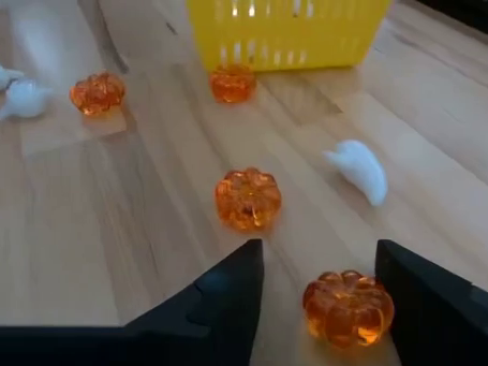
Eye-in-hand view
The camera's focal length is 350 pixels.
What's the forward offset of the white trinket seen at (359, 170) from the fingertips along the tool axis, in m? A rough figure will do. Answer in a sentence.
The approach depth from the fingertips to the white trinket seen at (359, 170) is about 0.03 m.

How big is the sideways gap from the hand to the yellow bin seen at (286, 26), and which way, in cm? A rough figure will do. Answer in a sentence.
The lateral offset of the yellow bin seen at (286, 26) from the gripper fingertips is 1 cm to the left.

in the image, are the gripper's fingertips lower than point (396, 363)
No.

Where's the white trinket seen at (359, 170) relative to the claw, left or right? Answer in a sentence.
Relative to my fingers, the white trinket seen at (359, 170) is on my right.

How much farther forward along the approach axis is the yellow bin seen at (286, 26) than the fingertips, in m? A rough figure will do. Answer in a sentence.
The gripper's remaining advance to be level with the yellow bin seen at (286, 26) is 0.10 m.

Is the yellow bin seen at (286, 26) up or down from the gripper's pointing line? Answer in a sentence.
For pointing at the yellow bin seen at (286, 26), the required vertical shift in the gripper frame is up.

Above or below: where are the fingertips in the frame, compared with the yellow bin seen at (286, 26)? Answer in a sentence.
In the frame, the fingertips are below the yellow bin seen at (286, 26).

